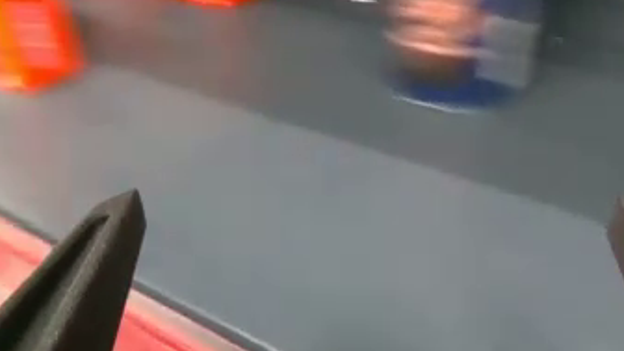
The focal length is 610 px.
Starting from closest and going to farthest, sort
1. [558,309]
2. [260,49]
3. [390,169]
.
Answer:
1. [558,309]
2. [390,169]
3. [260,49]

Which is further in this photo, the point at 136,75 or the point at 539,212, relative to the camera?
the point at 136,75

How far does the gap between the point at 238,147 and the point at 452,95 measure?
0.412 ft

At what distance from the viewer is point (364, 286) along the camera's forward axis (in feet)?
0.797

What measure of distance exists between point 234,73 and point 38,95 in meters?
0.118

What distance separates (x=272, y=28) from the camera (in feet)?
1.481

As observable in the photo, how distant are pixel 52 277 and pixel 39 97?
0.309 meters

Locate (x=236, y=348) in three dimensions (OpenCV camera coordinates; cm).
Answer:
(-2.8, 6.4, 22.6)

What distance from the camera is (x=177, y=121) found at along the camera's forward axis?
0.351 m

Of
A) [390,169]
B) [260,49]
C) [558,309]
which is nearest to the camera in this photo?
[558,309]

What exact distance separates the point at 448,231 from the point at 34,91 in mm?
265

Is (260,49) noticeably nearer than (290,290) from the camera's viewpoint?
No

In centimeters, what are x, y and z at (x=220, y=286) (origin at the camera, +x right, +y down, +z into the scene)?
(-3.7, 4.5, 24.5)

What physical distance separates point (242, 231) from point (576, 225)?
0.491 ft

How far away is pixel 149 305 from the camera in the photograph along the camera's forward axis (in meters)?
0.248

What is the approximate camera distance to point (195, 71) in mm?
402

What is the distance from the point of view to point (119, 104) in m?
0.368

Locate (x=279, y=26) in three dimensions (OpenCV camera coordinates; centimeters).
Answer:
(-2.3, -10.6, 45.4)

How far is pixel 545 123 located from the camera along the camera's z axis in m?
0.343

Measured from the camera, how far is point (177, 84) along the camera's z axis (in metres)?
0.388

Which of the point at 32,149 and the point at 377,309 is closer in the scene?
the point at 377,309

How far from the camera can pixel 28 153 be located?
0.326m

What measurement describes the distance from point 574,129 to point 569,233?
0.094 m
